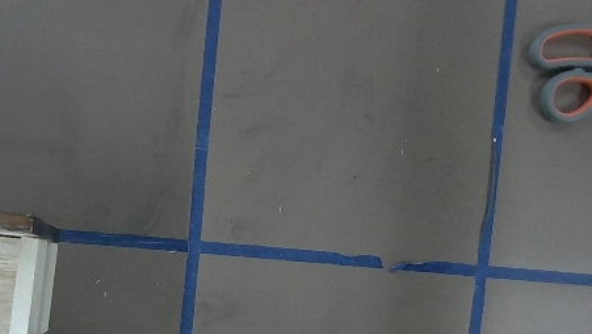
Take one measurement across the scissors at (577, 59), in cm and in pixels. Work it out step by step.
True span: about 7.1 cm
Edge pixels: (570, 26), (589, 113)
Span in the image = sqrt((589 - 570)^2 + (113 - 26)^2) = 89 px
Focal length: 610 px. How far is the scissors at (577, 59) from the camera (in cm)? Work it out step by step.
Depth = focal length * true span / span in the image = 610 * 7.1 / 89 = 48.7 cm
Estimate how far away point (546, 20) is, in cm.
48.7
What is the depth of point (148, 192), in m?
0.474
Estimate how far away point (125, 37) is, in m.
0.464
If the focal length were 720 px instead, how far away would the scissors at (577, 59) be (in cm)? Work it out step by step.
Depth = focal length * true span / span in the image = 720 * 7.1 / 89 = 57.4 cm
